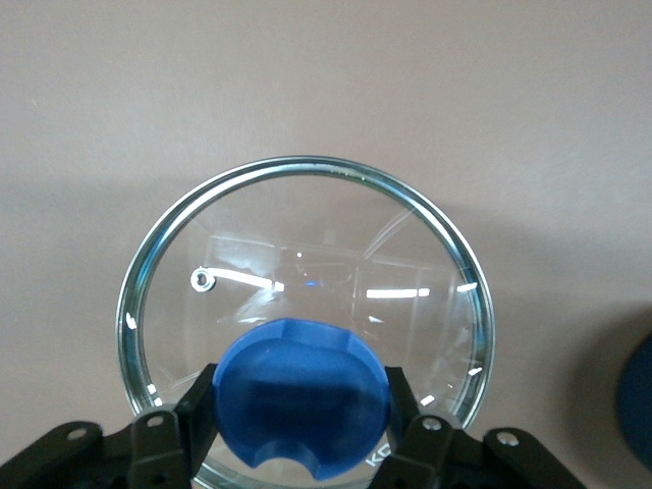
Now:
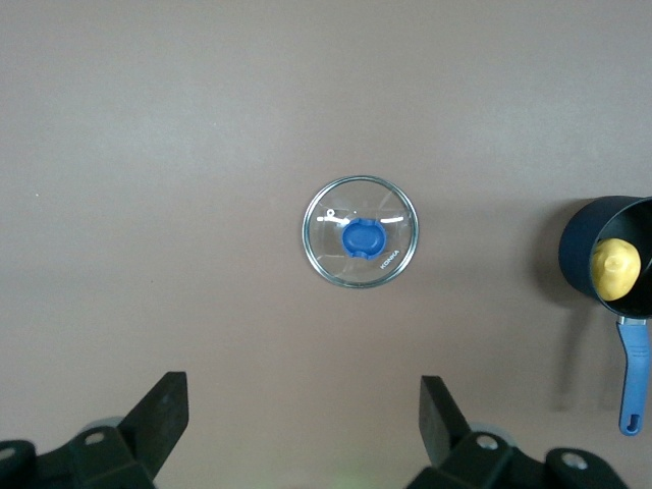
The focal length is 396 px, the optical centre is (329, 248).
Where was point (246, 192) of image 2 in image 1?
[79, 223]
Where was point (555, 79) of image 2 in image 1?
[638, 86]
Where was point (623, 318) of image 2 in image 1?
out of view
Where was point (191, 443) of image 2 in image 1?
out of view
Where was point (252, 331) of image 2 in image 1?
hidden
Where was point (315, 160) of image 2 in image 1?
[196, 183]
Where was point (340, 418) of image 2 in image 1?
out of view
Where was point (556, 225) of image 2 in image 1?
[613, 346]
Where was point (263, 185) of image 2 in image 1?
[108, 216]
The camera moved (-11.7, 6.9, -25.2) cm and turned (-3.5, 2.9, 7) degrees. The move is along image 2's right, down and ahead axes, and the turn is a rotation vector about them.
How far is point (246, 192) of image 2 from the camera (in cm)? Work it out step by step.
Match in image 1: (79, 223)
Lens distortion: small
Without the rotation = (79, 223) rotated by (3.5, -2.9, -7) degrees = (46, 231)
Parallax in x = 46 - 246 = -200 px
Pixels from centre = 46 - 329 = -283 px
Depth = (focal length × move right - pixels from centre × move ahead) / parallax = (396 × (-11.7) - (-283) × (-25.2)) / (-200) = (-4633.2 - 7131.6) / (-200) = -11764.8 / (-200) = 58.8 cm
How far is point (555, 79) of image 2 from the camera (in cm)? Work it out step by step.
Match in image 1: (638, 86)
Lens distortion: small
Without the rotation = (638, 86) rotated by (3.5, -2.9, -7) degrees = (593, 28)
Parallax in y = 28 - 79 = -51 px
Pixels from centre = 28 - 248 = -220 px
Depth = (focal length × move down - pixels from centre × move ahead) / parallax = (396 × 6.9 - (-220) × (-25.2)) / (-51) = (2732.4 - 5544) / (-51) = -2811.6 / (-51) = 55.1 cm
